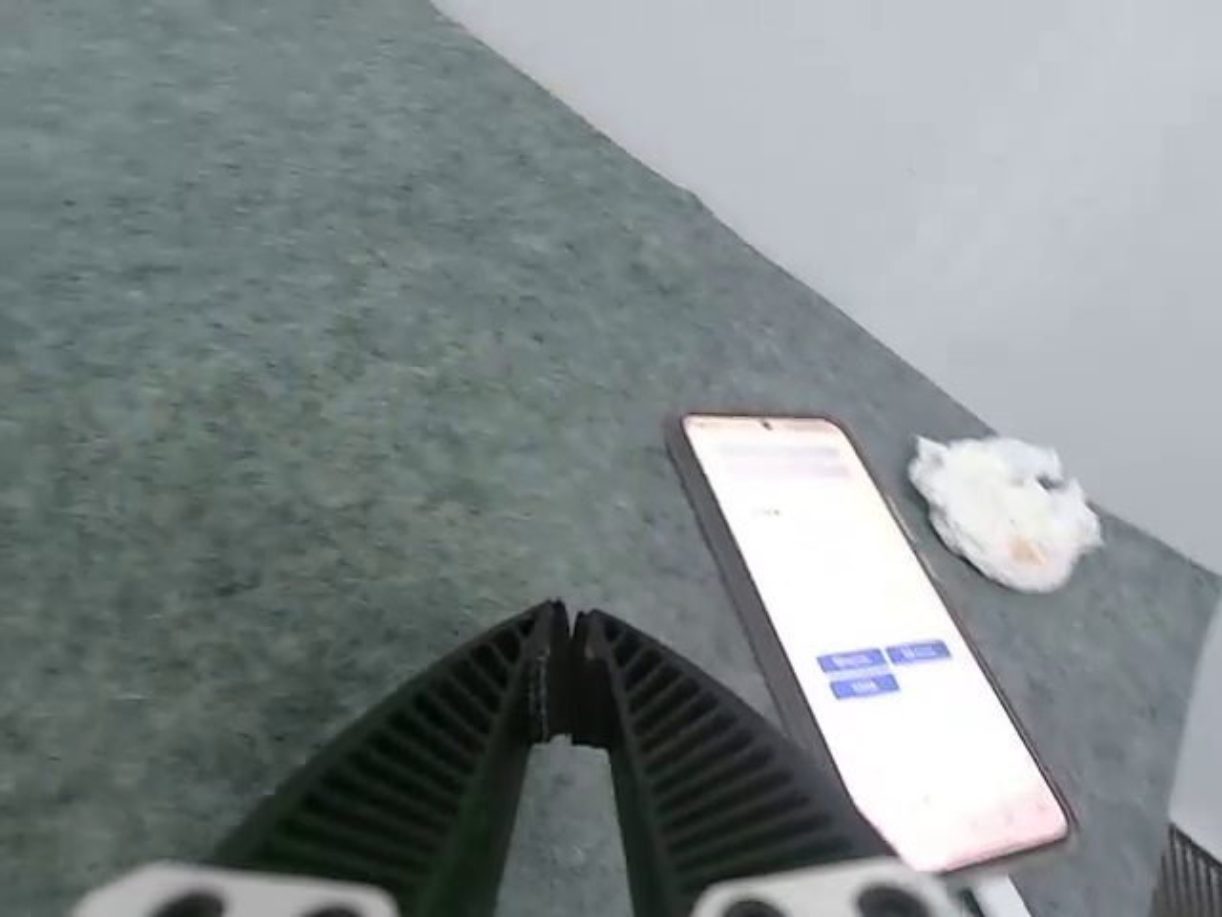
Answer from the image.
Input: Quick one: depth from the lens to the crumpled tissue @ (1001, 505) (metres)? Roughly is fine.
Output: 0.32
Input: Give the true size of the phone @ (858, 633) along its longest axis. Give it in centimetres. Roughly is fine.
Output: 16
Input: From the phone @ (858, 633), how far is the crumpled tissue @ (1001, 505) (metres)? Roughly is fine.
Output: 0.10
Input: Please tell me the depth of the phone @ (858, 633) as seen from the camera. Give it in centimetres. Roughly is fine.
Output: 26
